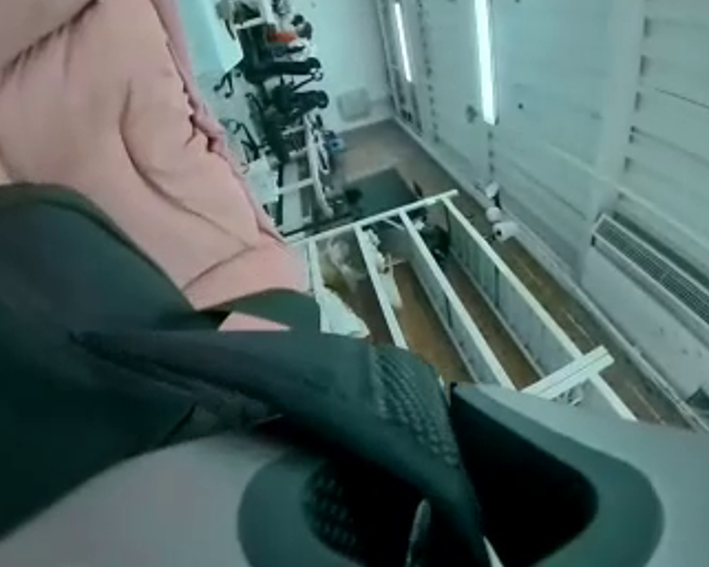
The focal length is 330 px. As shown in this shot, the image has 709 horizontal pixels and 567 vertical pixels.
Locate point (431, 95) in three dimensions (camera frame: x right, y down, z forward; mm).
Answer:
(1116, -2931, 4583)

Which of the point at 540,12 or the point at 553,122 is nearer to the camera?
the point at 540,12

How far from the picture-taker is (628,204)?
1855 mm

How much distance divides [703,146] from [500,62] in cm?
229.9

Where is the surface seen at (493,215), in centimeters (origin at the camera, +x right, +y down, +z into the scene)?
(119.3, -57.9, 267.0)

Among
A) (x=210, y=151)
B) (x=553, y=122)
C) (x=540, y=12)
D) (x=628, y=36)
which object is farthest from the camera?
(x=553, y=122)

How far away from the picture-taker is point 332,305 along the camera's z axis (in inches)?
94.08

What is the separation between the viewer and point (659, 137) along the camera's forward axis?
4.488ft

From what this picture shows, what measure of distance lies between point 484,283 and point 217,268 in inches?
98.21

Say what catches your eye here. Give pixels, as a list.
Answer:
- black mesh-padded strap (361, 422)

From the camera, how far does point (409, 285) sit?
10.266 feet

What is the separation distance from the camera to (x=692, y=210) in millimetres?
1334

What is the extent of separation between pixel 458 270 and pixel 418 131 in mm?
3064

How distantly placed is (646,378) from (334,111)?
558.3cm

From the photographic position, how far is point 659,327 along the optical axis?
1628 mm

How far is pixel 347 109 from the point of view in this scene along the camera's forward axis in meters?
5.097

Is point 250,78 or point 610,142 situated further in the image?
point 250,78

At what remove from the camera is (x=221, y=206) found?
0.437 meters
